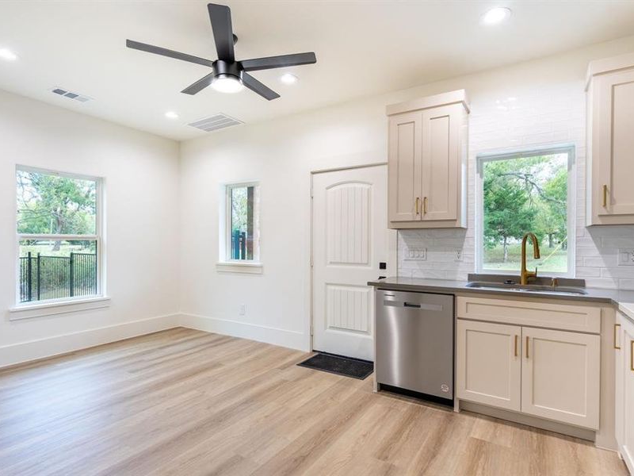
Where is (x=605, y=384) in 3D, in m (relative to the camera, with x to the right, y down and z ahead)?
(1.74, 0.89, 2.16)

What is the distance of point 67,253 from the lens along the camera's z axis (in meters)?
4.17

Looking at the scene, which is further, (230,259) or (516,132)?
(230,259)

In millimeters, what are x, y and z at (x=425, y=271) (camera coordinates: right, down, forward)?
(1028, 317, 3361)

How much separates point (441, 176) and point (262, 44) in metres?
1.76

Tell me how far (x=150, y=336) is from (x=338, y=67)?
4018mm

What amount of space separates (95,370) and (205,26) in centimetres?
323

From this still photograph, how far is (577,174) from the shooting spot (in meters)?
2.77

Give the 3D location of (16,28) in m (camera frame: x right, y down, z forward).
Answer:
(-2.14, -1.49, 2.52)

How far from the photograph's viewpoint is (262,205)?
4.49 meters

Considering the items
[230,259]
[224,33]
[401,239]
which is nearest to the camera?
[224,33]

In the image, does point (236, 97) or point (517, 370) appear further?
point (236, 97)

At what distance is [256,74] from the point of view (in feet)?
10.5

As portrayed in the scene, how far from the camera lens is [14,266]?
3665 millimetres

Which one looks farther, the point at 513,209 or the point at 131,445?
the point at 513,209

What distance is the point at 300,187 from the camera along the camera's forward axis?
419cm

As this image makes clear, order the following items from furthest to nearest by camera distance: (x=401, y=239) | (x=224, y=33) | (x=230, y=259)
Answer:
1. (x=230, y=259)
2. (x=401, y=239)
3. (x=224, y=33)

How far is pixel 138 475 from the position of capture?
1.91m

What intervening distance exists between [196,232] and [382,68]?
3383 millimetres

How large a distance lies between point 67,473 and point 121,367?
1715 millimetres

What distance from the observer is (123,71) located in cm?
316

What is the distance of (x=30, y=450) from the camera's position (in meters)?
2.14

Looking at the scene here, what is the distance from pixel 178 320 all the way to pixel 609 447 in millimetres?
4927
